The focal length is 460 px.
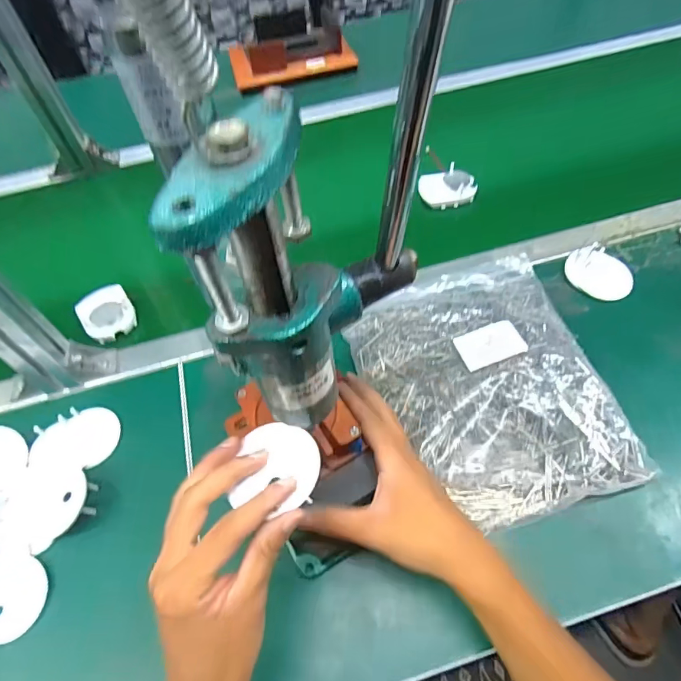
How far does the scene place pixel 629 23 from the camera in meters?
1.872

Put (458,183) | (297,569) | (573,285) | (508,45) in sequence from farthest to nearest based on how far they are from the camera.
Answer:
1. (508,45)
2. (458,183)
3. (573,285)
4. (297,569)

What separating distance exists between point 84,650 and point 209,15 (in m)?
2.092

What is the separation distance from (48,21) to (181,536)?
6.743 ft

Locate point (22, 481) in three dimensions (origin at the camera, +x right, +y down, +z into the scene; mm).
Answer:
(-308, 137, 444)

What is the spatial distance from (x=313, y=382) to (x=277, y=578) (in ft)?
0.766

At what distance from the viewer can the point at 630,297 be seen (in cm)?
52.2

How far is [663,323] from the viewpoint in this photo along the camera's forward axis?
508 mm

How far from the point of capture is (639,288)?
1.730ft

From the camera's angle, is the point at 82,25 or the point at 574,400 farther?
the point at 82,25

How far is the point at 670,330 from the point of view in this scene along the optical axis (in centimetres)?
50.3

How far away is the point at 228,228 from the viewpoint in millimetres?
143

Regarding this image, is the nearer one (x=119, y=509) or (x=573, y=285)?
(x=119, y=509)

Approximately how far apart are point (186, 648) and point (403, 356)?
29.9cm

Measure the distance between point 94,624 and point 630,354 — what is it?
0.577 metres

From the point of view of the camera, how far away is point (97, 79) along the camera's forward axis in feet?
5.865

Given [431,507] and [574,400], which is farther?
[574,400]

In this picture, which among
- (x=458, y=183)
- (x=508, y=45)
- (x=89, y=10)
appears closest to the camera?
(x=458, y=183)

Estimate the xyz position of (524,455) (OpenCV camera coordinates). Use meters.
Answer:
(0.164, 0.103, 0.410)

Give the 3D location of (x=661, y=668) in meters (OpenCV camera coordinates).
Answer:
(0.642, 0.656, 0.918)

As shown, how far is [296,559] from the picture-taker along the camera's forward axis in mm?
383

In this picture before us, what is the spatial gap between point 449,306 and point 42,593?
0.459 m

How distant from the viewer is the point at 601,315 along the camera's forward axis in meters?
0.508
